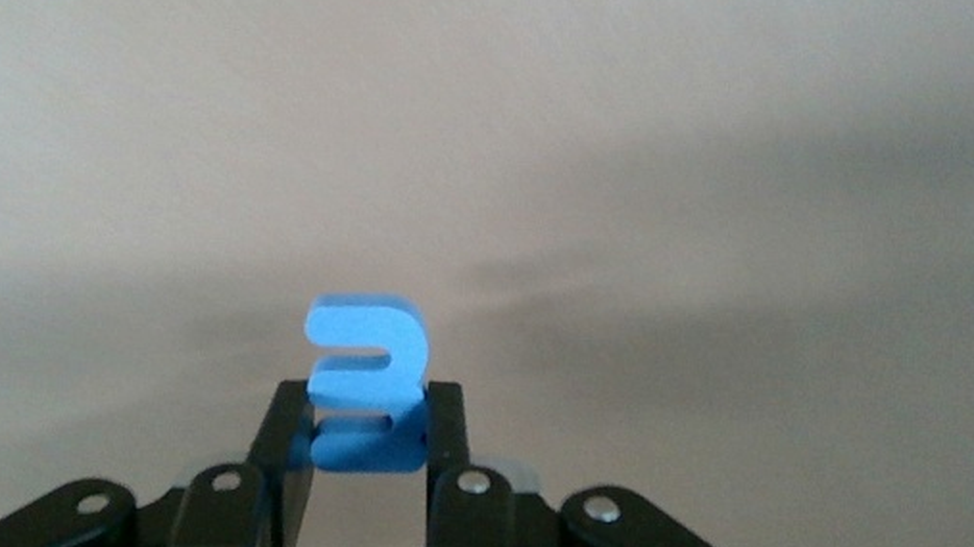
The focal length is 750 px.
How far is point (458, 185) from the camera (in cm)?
22.5
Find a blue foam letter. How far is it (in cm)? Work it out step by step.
Pixel: (385, 442)
Endpoints: (366, 296), (366, 471)
Span in pixels = 471 - 296 = 175 px
Real span ≈ 3.7 cm
Depth = focal length * real span / span in pixels = 750 * 3.7 / 175 = 15.9 cm
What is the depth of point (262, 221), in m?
0.23
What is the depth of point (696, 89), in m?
0.23
